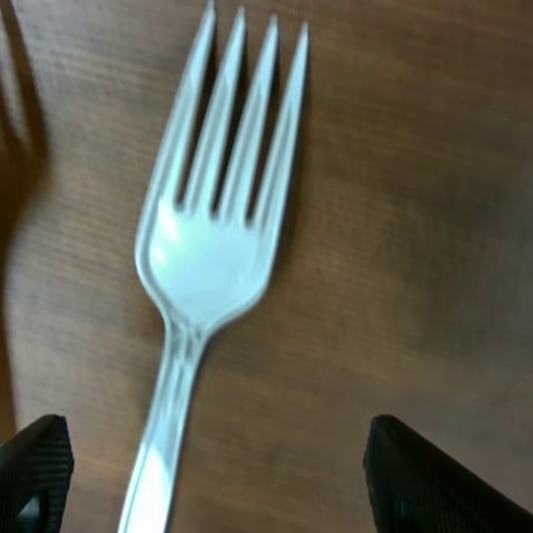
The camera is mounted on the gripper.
| fingertips to the white fork at (203, 246) along approach axis (centimeters) | 1.9 |
| lateral gap to the white fork at (203, 246) (centimeters) | left 0.3 |
| Aim at the white fork at (203, 246) image vertical direction | up |
